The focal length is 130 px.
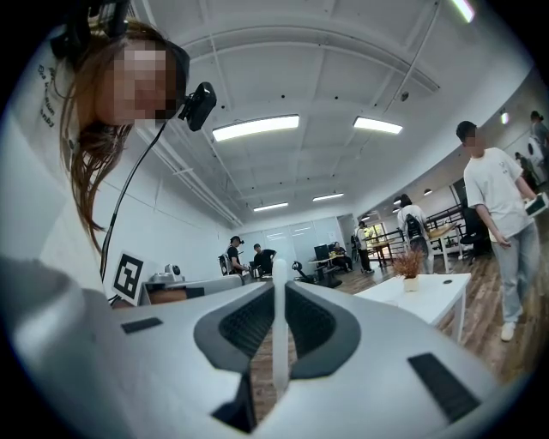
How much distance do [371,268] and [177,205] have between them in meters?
5.512

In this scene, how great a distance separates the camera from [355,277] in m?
3.257

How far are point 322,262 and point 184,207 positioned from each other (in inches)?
183.58

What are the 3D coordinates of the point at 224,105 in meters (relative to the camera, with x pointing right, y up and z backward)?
(-0.939, 2.041, -1.817)

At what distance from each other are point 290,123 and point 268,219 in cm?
411.7

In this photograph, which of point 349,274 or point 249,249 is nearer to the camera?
point 349,274

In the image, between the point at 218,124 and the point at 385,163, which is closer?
the point at 218,124

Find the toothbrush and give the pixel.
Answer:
(278, 292)

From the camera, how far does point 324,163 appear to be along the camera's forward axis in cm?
401.0

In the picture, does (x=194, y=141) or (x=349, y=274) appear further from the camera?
(x=349, y=274)

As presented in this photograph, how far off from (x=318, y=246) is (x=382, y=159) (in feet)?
11.819

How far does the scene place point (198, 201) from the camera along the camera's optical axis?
326.1 centimetres

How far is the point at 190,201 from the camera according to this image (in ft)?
9.364

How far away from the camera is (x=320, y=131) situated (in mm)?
2770

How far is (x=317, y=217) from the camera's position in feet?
17.758

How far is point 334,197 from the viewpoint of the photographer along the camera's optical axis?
5.643 metres

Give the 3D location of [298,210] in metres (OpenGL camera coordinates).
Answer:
(0.945, 0.296, -5.511)

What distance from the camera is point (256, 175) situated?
4.038 m
